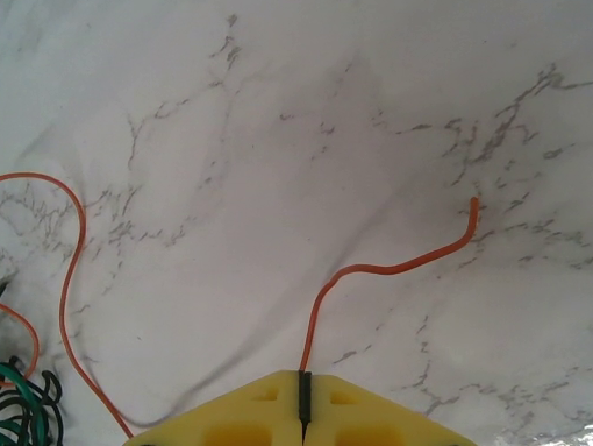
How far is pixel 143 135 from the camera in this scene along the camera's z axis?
164 millimetres

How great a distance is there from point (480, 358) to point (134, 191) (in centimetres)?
12.8

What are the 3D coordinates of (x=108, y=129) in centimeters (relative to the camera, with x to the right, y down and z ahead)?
(-7.0, -3.5, 17.2)

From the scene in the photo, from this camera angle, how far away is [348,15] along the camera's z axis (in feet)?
0.415

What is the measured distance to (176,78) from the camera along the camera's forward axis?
0.155 meters

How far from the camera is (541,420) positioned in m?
0.116

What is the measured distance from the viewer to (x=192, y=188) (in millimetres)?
157

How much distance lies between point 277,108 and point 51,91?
0.339ft

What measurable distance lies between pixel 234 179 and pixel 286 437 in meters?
0.096

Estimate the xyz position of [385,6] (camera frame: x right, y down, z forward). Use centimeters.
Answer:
(2.4, -5.8, 12.2)

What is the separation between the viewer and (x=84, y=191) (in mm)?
181

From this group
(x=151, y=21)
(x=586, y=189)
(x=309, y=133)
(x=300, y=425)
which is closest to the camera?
(x=300, y=425)

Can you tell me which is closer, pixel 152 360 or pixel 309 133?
pixel 309 133

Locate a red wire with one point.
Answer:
(394, 269)

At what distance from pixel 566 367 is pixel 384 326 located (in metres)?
0.046

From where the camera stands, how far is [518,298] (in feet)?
0.377

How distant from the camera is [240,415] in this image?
0.239 ft

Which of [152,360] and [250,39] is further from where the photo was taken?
[152,360]
